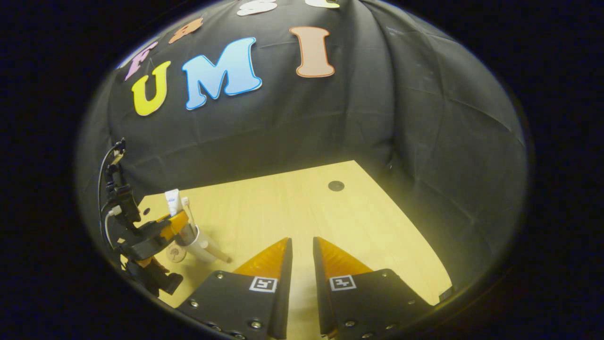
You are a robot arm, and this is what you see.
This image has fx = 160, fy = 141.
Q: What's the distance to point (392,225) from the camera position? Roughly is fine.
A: Roughly 317 millimeters.
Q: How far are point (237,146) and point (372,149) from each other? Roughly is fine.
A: Roughly 582 millimeters.
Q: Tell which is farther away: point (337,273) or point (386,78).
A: Point (386,78).
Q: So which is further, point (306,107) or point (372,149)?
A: Point (372,149).
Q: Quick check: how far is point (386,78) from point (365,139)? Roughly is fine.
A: Roughly 335 millimeters.
